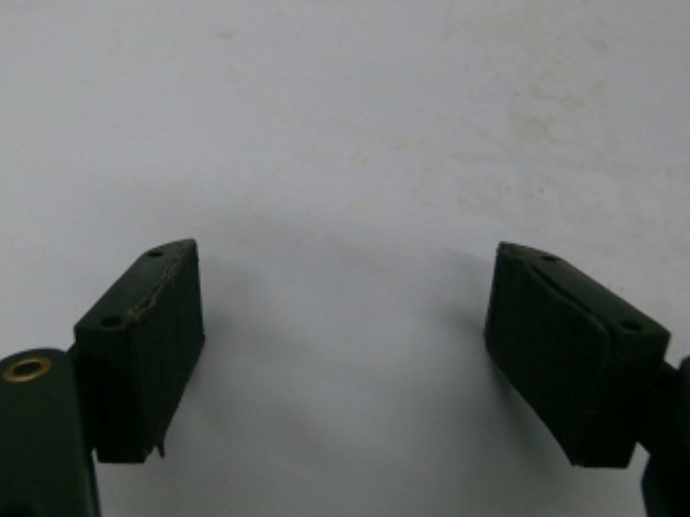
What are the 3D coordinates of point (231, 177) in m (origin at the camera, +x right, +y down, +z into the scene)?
(-0.032, -0.022, 0.128)

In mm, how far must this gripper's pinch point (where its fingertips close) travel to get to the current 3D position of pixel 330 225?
19

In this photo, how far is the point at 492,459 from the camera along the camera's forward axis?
0.328 feet

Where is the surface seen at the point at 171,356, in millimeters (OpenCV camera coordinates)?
(-29, 16, 75)

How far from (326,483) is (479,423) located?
0.115ft

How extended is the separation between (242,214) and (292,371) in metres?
0.04

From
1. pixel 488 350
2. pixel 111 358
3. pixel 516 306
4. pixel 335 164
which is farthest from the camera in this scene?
pixel 335 164

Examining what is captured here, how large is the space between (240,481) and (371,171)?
8.6 cm

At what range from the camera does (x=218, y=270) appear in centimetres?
11.4

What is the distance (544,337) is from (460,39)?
0.408ft

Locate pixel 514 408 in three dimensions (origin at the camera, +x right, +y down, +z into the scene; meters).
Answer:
(0.037, 0.033, 0.105)

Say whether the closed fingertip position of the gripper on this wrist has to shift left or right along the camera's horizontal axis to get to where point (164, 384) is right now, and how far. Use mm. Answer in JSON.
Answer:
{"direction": "left", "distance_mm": 28}

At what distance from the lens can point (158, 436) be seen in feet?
0.23

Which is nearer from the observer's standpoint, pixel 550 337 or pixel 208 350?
pixel 550 337

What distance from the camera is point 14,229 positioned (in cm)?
11.4

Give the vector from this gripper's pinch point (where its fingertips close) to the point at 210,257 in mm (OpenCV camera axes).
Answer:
(-33, -7, 3)

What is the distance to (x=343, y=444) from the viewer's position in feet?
0.32

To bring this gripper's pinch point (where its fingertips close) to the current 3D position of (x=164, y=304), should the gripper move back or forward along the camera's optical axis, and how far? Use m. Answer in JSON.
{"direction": "back", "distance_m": 0.040}

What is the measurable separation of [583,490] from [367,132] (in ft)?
0.34

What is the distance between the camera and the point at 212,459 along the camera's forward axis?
94mm

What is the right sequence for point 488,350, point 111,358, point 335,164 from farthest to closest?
point 335,164 > point 488,350 > point 111,358

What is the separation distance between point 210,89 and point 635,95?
0.447 feet

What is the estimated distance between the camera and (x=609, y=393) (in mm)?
67

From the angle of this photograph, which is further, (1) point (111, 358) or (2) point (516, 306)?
(2) point (516, 306)

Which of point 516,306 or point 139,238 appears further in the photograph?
point 139,238

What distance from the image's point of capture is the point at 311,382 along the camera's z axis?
0.10m

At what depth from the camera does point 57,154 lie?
12.7cm
